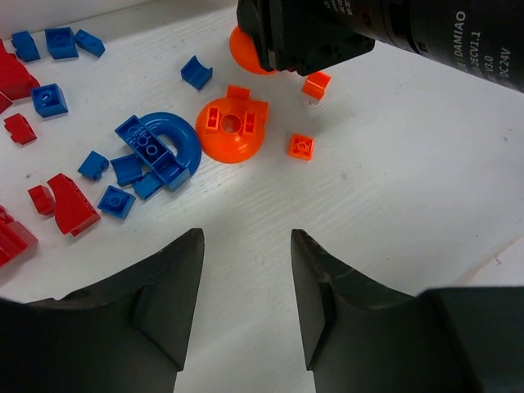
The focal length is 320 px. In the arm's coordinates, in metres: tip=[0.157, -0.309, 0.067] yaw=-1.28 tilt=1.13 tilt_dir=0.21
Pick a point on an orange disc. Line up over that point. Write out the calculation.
Orange disc: pixel (242, 49)
Going straight down, the gripper lands at: (239, 247)
Offset right in the picture ≈ -0.001 m
Offset up in the picture ≈ 0.132 m
Picture right, in the arm's axes = (cos(yaw), sin(yaw)) = (cos(-1.28), sin(-1.28)) = (0.287, -0.958)
Picture up, in the arm's axes = (-sin(yaw), cos(yaw)) = (0.958, 0.287)
Move = offset right × picture right + offset up × picture up = -0.001 × (0.287, -0.958) + 0.132 × (0.958, 0.287) = (0.126, 0.039) m
Goal = tip + move = (0.157, -0.309) + (0.126, 0.039) = (0.283, -0.270) m
Distance to move = √(0.126² + 0.039²) = 0.132 m
Lined up before the move (within 0.02 m)? 0.132 ≥ 0.02, so no
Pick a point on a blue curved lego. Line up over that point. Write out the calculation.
Blue curved lego: pixel (162, 123)
Going straight down, the gripper lands at: (239, 247)
Offset right in the picture ≈ -0.051 m
Offset up in the picture ≈ 0.077 m
Picture right, in the arm's axes = (cos(yaw), sin(yaw)) = (cos(-1.28), sin(-1.28)) = (0.287, -0.958)
Picture up, in the arm's axes = (-sin(yaw), cos(yaw)) = (0.958, 0.287)
Move = offset right × picture right + offset up × picture up = -0.051 × (0.287, -0.958) + 0.077 × (0.958, 0.287) = (0.059, 0.071) m
Goal = tip + move = (0.157, -0.309) + (0.059, 0.071) = (0.216, -0.238) m
Distance to move = √(0.059² + 0.071²) = 0.092 m
Lined up before the move (within 0.02 m)? 0.092 ≥ 0.02, so no
